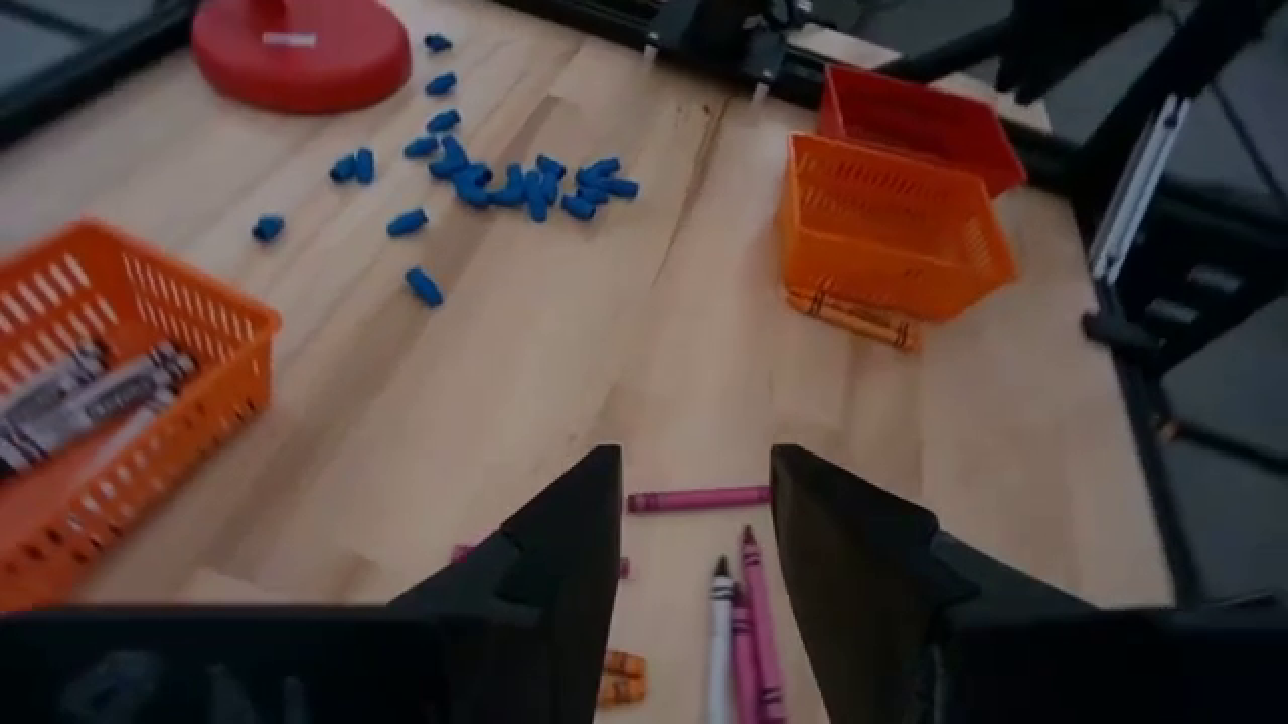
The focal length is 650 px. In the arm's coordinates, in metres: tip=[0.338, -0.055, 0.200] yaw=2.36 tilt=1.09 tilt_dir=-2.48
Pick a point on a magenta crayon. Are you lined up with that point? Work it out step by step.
Magenta crayon: at (753, 574)
Going straight down, the gripper lands: below the image
Error right in the image: about 0.087 m
Error up in the image: about 0.075 m
Image right, in the arm's axes = (cos(yaw), sin(yaw)) = (cos(2.36), sin(2.36)) = (-0.710, 0.704)
Image up, in the arm's axes = (-sin(yaw), cos(yaw)) = (-0.704, -0.710)
Move = error right * image right + error up * image up = 0.087 * (-0.710, 0.704) + 0.075 * (-0.704, -0.710) = (-0.115, 0.008) m
New position = tip + move = (0.338, -0.055) + (-0.115, 0.008) = (0.223, -0.047) m
Distance to move = sqrt((-0.115)^2 + 0.008^2) = 0.115 m
Lined up (within 0.02 m)? 0.115 >= 0.02, so no
